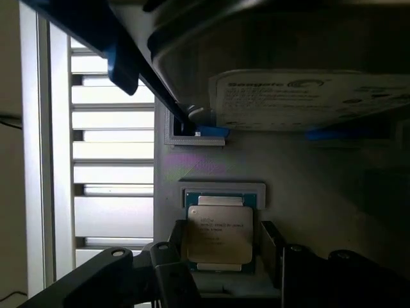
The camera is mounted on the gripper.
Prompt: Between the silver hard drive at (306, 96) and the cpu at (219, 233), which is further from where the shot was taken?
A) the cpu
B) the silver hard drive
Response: A) the cpu

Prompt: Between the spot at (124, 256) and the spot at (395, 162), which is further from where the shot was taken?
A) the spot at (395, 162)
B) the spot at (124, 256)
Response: A) the spot at (395, 162)

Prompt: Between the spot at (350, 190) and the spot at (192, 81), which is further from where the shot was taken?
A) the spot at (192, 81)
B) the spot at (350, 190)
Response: B) the spot at (350, 190)

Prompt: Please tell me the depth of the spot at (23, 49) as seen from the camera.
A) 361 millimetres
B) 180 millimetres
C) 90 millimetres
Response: B) 180 millimetres

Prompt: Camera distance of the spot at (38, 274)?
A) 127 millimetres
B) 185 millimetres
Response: B) 185 millimetres

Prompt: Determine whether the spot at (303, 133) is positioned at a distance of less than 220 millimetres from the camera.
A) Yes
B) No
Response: A) Yes

